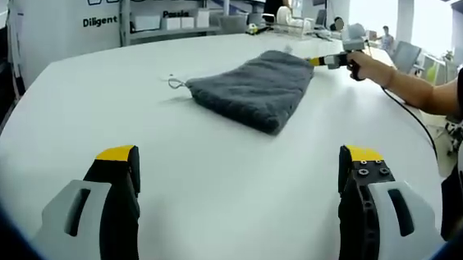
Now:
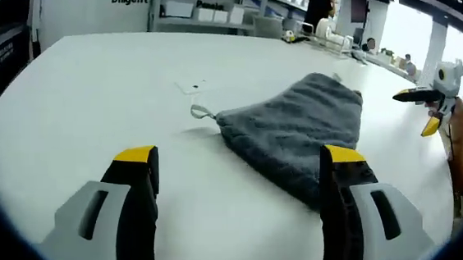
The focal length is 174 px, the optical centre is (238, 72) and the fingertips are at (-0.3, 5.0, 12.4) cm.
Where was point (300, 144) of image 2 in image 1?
[247, 91]
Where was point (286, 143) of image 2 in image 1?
[236, 92]
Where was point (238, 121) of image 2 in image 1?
[201, 84]
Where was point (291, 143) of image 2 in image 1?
[239, 91]
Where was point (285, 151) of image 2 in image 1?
[235, 96]
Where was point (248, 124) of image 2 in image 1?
[208, 84]
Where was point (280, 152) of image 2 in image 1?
[232, 97]
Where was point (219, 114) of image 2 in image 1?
[188, 81]
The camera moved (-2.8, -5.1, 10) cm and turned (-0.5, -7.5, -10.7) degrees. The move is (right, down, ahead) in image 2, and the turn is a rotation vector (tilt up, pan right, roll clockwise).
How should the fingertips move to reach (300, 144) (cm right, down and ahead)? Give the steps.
Match in image 1: (247, 91)
Lens distortion: too large to triangulate
Depth ≈ 19.0 cm
Right of the camera ≈ 7.7 cm
Down from the camera ≈ 8.9 cm
From the fingertips = (right, down, depth) - fingertips = (7.7, 8.9, 19.0) - (-0.3, 5.0, 12.4) = (8.0, 3.9, 6.6) cm
Would the fingertips close on that exact spot? no
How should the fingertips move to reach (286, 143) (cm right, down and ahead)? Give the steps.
Match in image 1: (236, 92)
Lens distortion: too large to triangulate
Depth ≈ 18.9 cm
Right of the camera ≈ 5.8 cm
Down from the camera ≈ 8.5 cm
From the fingertips = (right, down, depth) - fingertips = (5.8, 8.5, 18.9) - (-0.3, 5.0, 12.4) = (6.1, 3.5, 6.5) cm
Would the fingertips close on that exact spot? no
